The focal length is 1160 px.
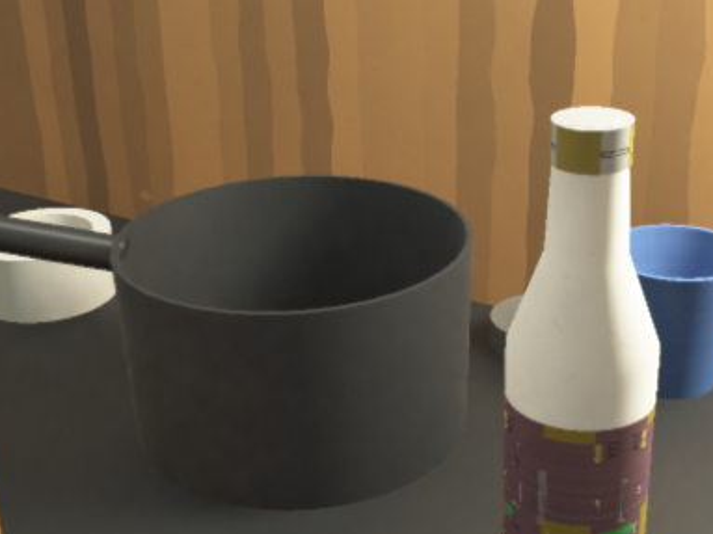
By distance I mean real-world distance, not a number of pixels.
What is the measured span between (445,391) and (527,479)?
153mm

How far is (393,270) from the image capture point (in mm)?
734

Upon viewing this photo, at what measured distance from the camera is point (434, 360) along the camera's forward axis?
0.603m

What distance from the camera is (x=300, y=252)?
75.0 centimetres

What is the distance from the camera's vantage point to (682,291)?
2.132 ft

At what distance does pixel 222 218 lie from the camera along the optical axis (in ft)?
2.386

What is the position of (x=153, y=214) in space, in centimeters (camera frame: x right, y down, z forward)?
(-12.1, -3.1, 68.7)

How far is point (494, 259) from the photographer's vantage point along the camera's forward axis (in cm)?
99.0

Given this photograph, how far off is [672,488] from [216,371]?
0.806ft

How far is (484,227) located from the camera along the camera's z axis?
984mm

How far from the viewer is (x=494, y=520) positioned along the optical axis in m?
0.588

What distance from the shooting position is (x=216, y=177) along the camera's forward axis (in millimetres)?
1137

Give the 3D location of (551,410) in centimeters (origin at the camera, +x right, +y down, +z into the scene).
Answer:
(7.6, 5.6, 45.0)

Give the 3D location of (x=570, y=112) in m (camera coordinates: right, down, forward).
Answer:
(0.080, -0.058, 0.437)
